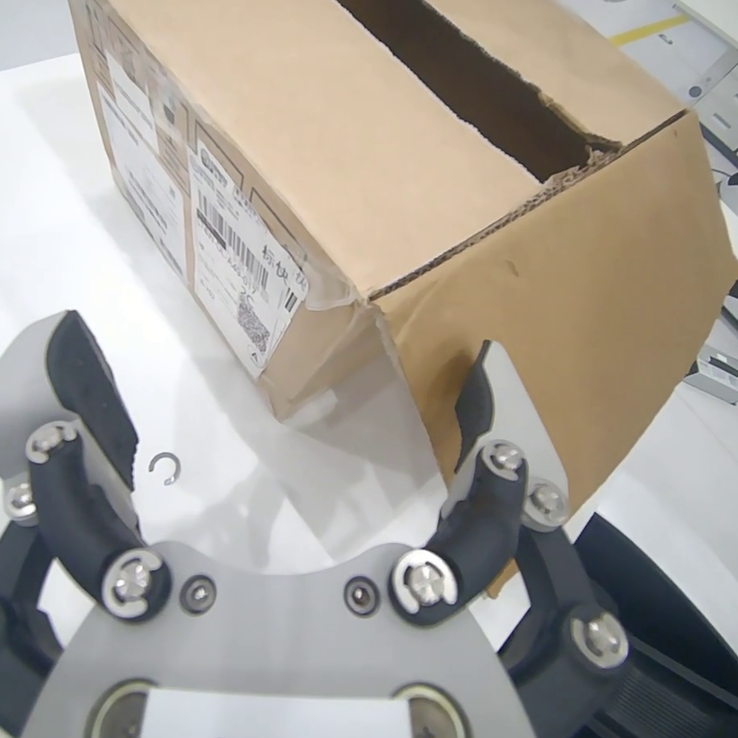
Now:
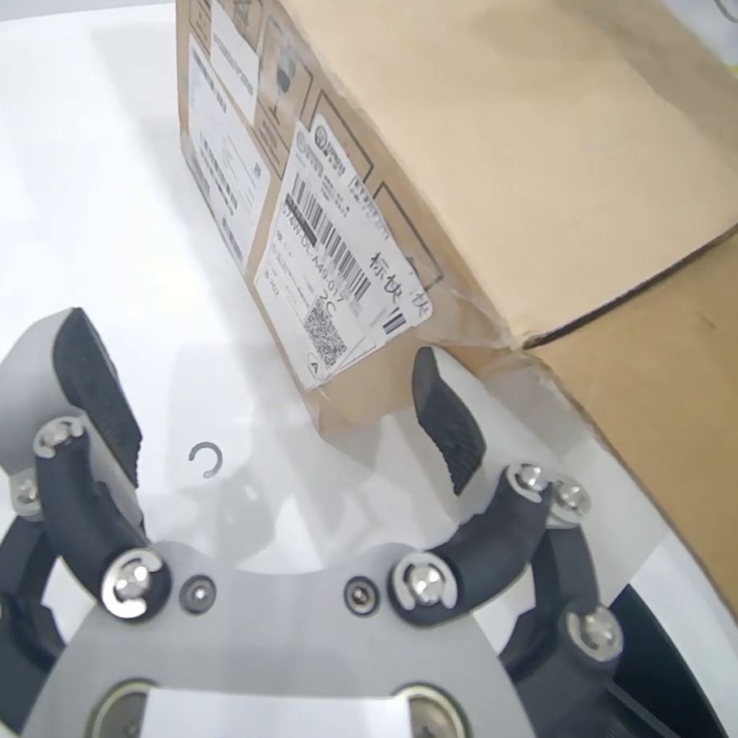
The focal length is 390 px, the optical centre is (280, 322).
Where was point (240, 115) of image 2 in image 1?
[148, 147]
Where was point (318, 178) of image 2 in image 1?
[213, 192]
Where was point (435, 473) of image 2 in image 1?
[388, 437]
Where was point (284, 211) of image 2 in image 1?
[199, 224]
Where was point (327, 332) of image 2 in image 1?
[254, 322]
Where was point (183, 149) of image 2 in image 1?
[116, 182]
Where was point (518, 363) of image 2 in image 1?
[366, 312]
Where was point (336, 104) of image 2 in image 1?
[207, 129]
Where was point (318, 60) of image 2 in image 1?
[187, 96]
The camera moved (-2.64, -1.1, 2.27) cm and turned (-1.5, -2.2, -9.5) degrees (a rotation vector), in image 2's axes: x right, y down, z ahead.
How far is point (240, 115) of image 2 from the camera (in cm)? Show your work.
In image 1: (148, 147)
Lens distortion: small
Corrected for the turn = (148, 147) rotated by (1.5, 2.2, 9.5) degrees = (194, 118)
Disparity in x = 194 - 240 = -46 px
Pixels from centre = 194 - 280 = -86 px
Depth = (focal length * move right - pixels from centre * move ahead) / disparity = (390 * (-2.64) - (-86) * 2.27) / (-46) = (-1029.6 - (-195.22)) / (-46) = -834.38 / (-46) = 18.1 cm
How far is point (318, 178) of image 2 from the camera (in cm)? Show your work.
In image 1: (213, 192)
Lens distortion: small
Corrected for the turn = (213, 192) rotated by (1.5, 2.2, 9.5) degrees = (251, 173)
Disparity in x = 251 - 318 = -67 px
Pixels from centre = 251 - 280 = -29 px
Depth = (focal length * move right - pixels from centre * move ahead) / disparity = (390 * (-2.64) - (-29) * 2.27) / (-67) = (-1029.6 - (-65.83)) / (-67) = -963.77 / (-67) = 14.4 cm
